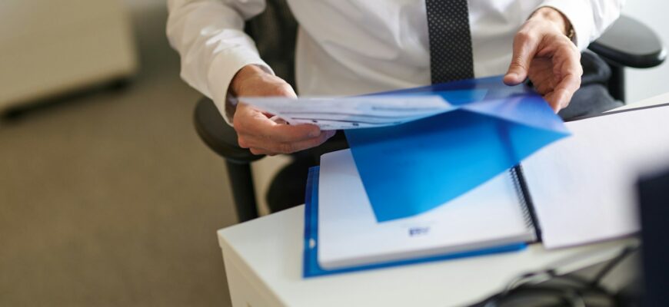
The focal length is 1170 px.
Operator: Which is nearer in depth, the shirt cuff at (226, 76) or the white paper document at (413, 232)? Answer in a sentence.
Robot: For the shirt cuff at (226, 76) versus the white paper document at (413, 232), closer to the camera is the white paper document.
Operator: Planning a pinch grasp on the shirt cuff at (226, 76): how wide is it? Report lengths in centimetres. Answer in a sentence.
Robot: To grasp the shirt cuff at (226, 76), the gripper must open about 8 cm.
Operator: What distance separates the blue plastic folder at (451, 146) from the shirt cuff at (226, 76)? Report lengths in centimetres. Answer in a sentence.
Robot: As the crow flies, the blue plastic folder at (451, 146) to the shirt cuff at (226, 76) is 36 cm.
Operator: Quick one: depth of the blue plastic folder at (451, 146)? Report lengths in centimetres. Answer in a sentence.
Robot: The range from the camera to the blue plastic folder at (451, 146) is 122 cm.
